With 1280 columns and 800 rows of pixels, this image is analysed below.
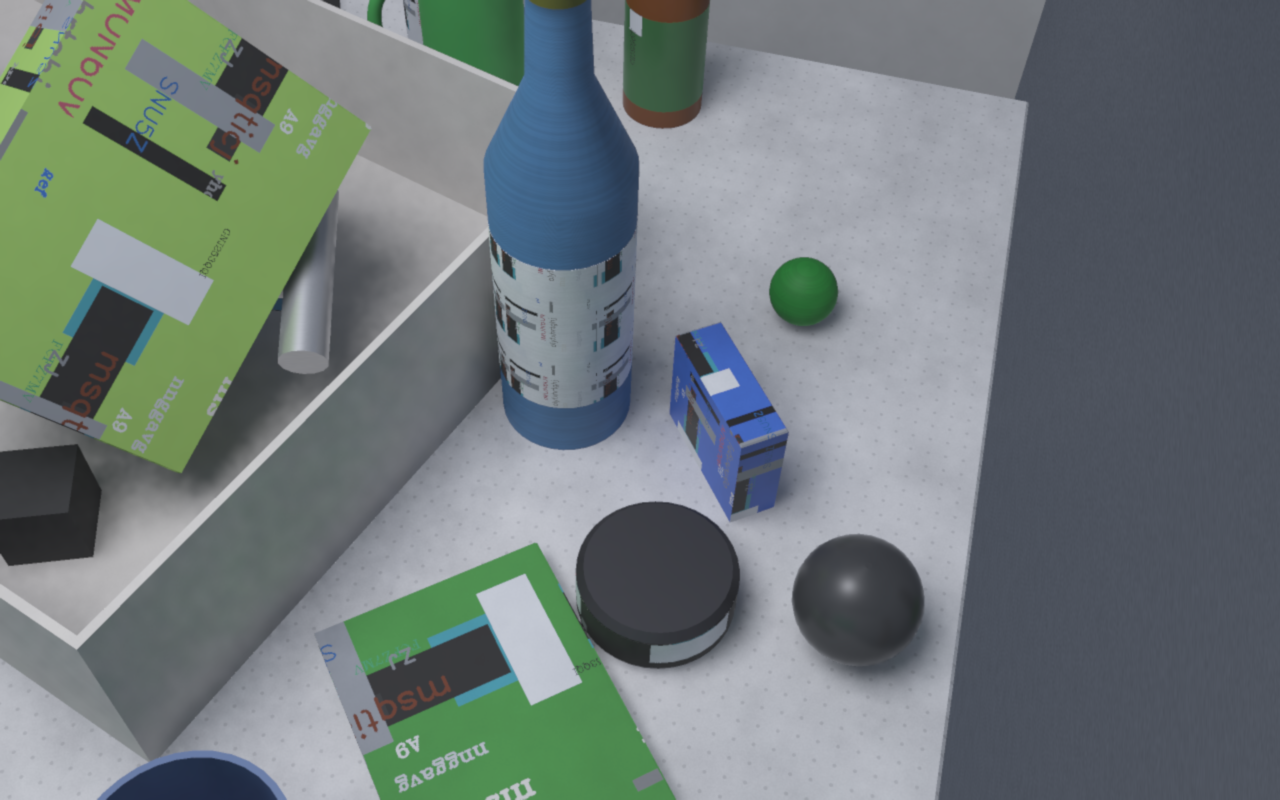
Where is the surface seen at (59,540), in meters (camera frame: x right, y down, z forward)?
(-0.304, 0.074, 0.688)

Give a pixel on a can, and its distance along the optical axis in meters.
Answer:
[656,584], 0.668 meters

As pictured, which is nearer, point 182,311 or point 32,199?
point 32,199

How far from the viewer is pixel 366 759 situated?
62.7 cm

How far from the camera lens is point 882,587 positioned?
0.637 meters

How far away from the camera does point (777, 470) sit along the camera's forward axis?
71.0 cm

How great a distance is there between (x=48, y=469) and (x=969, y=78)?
2.857 ft

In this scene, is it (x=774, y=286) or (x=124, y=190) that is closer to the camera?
(x=124, y=190)

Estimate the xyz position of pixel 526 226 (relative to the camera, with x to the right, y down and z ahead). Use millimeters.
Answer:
(-54, -83, 624)

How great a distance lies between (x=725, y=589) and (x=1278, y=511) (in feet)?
3.917

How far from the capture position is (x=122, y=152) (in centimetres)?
63.2

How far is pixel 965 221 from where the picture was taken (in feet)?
2.917

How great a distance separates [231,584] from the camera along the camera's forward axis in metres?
0.627

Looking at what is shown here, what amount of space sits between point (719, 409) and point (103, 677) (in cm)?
32.2

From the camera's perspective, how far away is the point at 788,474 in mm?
755

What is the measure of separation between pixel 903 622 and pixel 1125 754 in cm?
90.0

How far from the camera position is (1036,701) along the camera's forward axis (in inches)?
56.66

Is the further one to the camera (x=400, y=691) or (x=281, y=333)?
(x=281, y=333)
